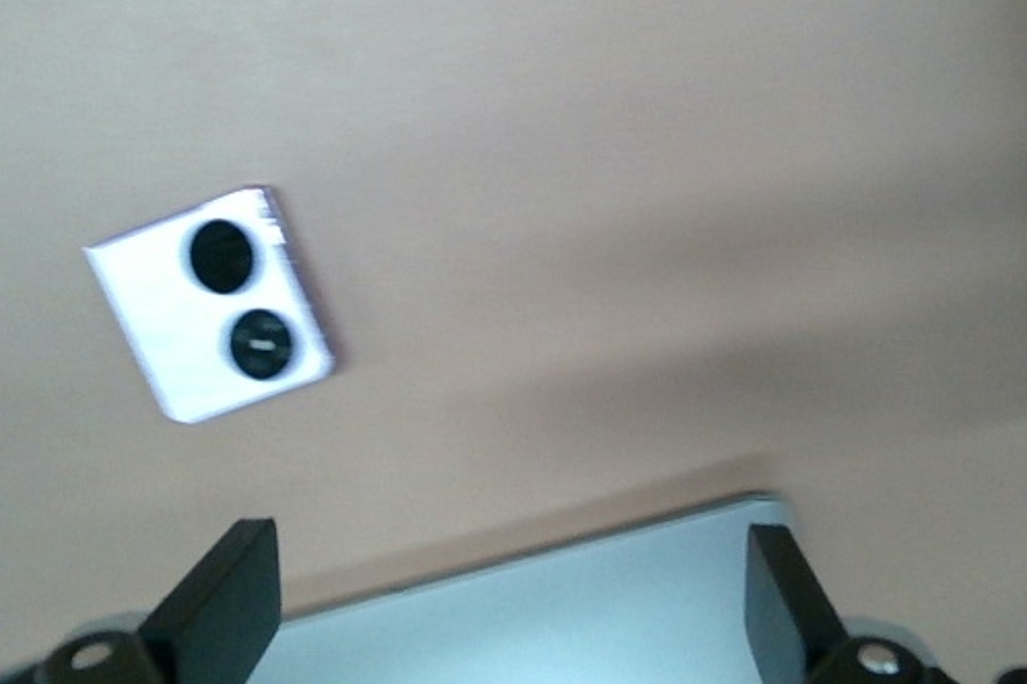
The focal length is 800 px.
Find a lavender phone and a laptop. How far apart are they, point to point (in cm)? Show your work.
Lavender phone: at (209, 305), depth ≈ 33.8 cm
Laptop: at (526, 635), depth ≈ 37.2 cm
Offset in the image plane ≈ 20.6 cm
Depth offset = 37.2 - 33.8 = 3.4 cm
Total distance = √(offset in the image plane² + depth offset²) = √(20.6² + 3.4²) = 20.9 cm
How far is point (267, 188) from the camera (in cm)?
33.8
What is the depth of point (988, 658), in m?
0.386
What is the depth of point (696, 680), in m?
0.378
